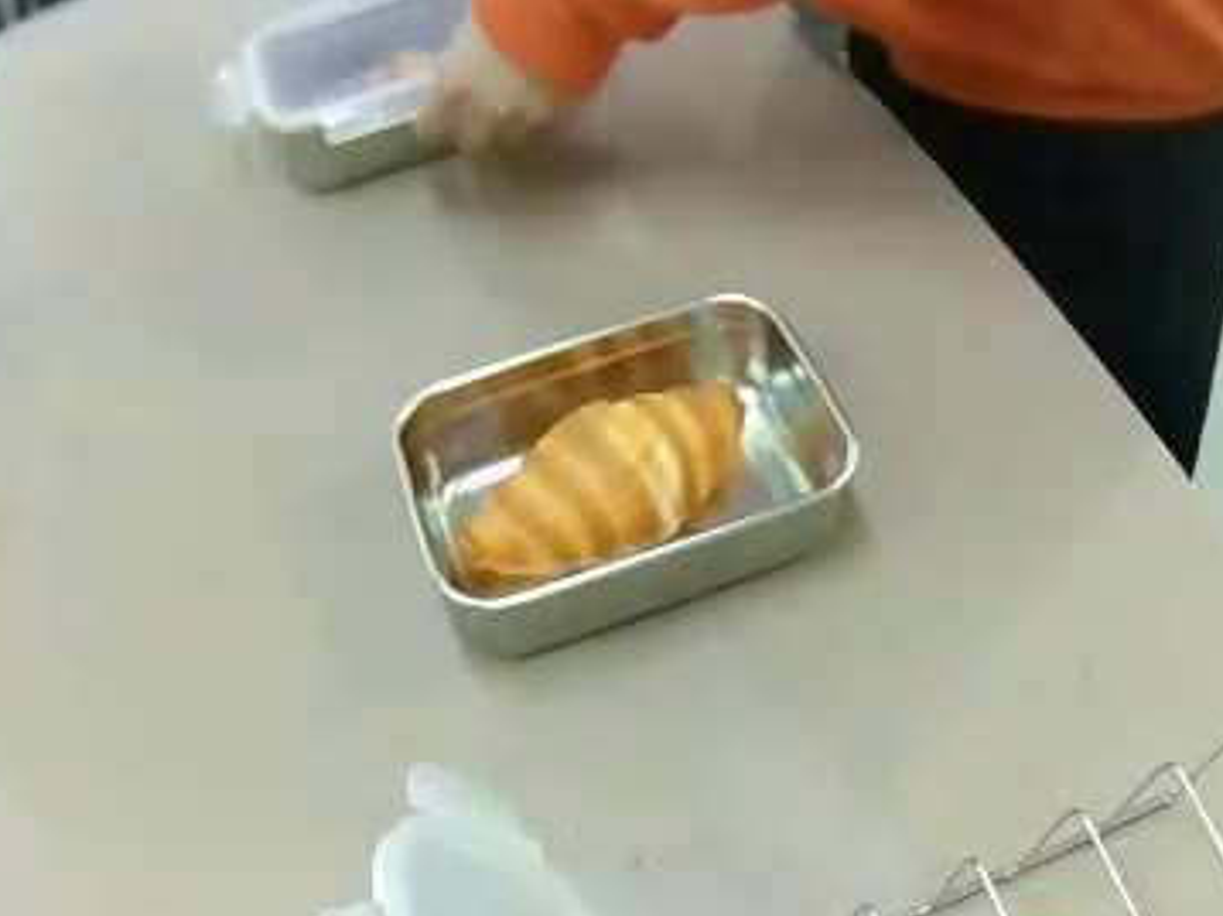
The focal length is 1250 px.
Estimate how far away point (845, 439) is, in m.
0.510
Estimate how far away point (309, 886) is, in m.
0.487
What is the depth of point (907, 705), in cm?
46.7
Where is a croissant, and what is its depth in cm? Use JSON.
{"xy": [623, 473], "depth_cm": 51.5}
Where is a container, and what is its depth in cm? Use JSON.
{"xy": [469, 425], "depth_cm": 57.9}
